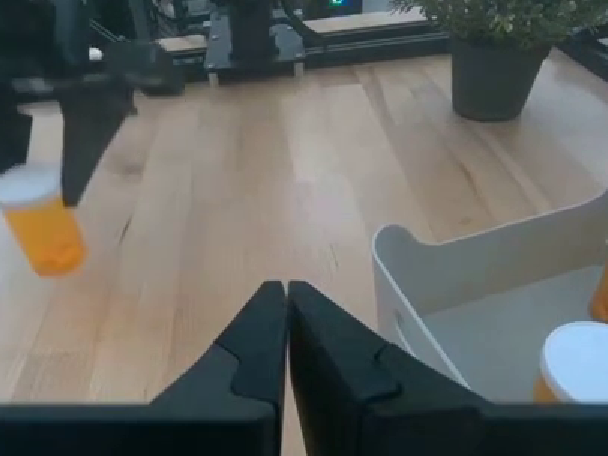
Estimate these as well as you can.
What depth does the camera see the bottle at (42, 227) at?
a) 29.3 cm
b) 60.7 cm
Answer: a) 29.3 cm
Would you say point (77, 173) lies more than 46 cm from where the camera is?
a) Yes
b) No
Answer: b) No
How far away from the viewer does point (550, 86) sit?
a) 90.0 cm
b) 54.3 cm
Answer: b) 54.3 cm
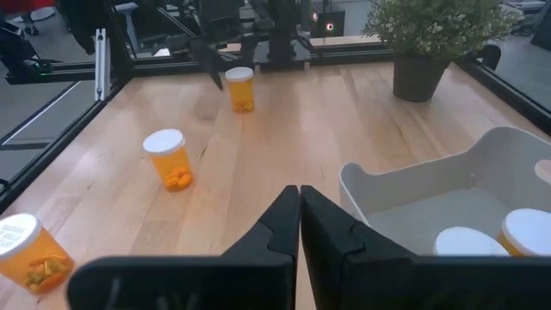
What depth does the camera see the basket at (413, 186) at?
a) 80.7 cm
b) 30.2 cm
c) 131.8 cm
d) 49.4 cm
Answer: b) 30.2 cm
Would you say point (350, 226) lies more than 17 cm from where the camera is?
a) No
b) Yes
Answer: a) No
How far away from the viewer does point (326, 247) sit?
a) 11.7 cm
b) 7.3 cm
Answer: b) 7.3 cm
